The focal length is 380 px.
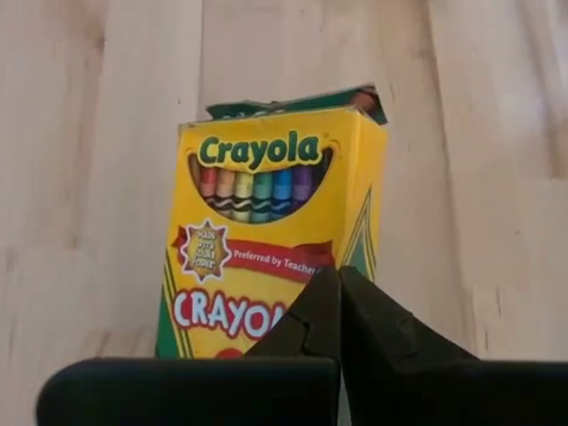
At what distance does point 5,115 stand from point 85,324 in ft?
0.330

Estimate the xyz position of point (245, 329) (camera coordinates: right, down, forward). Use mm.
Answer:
(-12, 37, 123)

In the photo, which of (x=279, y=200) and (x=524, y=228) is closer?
(x=279, y=200)

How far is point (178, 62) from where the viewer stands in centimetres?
19.8

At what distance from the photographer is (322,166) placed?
11.6 centimetres

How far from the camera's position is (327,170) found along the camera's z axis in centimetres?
11.5

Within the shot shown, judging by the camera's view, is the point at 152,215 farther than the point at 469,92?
No

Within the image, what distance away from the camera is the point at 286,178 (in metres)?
0.122

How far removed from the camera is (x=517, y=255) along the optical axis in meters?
0.207

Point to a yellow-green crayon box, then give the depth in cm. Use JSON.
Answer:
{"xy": [268, 231], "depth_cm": 12.3}

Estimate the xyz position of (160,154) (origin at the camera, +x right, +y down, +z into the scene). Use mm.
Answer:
(-58, -28, 185)

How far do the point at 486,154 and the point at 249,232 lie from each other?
16.5cm

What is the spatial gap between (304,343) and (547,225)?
215 mm

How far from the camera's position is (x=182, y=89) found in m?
0.195

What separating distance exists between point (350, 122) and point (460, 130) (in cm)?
13.8

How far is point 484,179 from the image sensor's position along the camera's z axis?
0.215 m

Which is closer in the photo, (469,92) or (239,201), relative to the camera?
(239,201)

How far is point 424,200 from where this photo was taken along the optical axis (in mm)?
204
